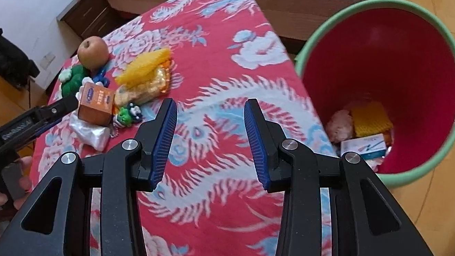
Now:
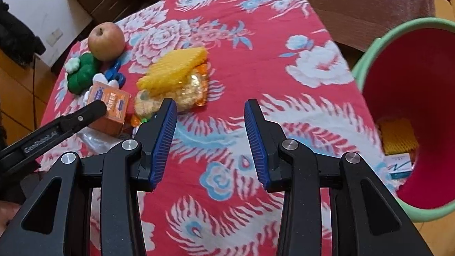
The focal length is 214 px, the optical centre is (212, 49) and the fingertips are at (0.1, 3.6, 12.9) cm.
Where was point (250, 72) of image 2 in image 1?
[203, 63]
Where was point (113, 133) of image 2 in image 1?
[102, 122]
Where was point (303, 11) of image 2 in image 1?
[250, 10]
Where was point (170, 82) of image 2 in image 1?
[140, 76]
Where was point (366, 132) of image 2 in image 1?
[298, 100]
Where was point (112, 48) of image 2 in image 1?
[98, 57]
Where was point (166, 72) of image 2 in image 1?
[137, 69]
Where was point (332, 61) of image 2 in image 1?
[269, 47]
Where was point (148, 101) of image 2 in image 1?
[124, 93]
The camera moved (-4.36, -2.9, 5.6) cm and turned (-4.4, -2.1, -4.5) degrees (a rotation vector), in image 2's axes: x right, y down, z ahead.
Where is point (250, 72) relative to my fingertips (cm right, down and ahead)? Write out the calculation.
In image 1: (203, 63)
Lens distortion: small
Without the rotation = (203, 63) rotated by (4.4, 2.1, 4.5) degrees = (210, 46)
Shift in x = 210 - 250 = -40 px
Pixels from centre = 210 - 212 = -2 px
Depth = (focal length * move right - pixels from centre * move ahead) / shift = (214 * (-4.36) - (-2) * 5.6) / (-40) = (-933.04 - (-11.2)) / (-40) = -921.84 / (-40) = 23.0 cm
Right of the camera = (x - centre x) * depth / focal length = (250 - 212) * 23.0 / 214 = 4.1 cm
Down from the camera = (y - centre y) * depth / focal length = (72 - 49) * 23.0 / 214 = 2.5 cm
From the fingertips = (right, down, depth) - fingertips = (4.1, 2.5, 23.0) - (0.1, 3.6, 12.9) = (4.0, -1.1, 10.1) cm
Would the fingertips close on that exact spot? no
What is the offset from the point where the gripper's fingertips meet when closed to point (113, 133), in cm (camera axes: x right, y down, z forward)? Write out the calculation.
In image 1: (102, 122)
Lens distortion: large, but it has little effect on this depth
Without the rotation = (102, 122) rotated by (4.4, 2.1, 4.5) degrees = (109, 95)
Shift in y = 95 - 133 = -38 px
Pixels from centre = 95 - 49 = 46 px
Depth = (focal length * move down - pixels from centre * move ahead) / shift = (214 * (-2.9) - 46 * 5.6) / (-38) = (-620.6 - 257.6) / (-38) = -878.2 / (-38) = 23.1 cm
Right of the camera ≈ -12.3 cm
Down from the camera ≈ 10.5 cm
From the fingertips = (right, down, depth) - fingertips = (-12.3, 10.5, 23.1) - (0.1, 3.6, 12.9) = (-12.4, 6.9, 10.2) cm
Would the fingertips close on that exact spot? no
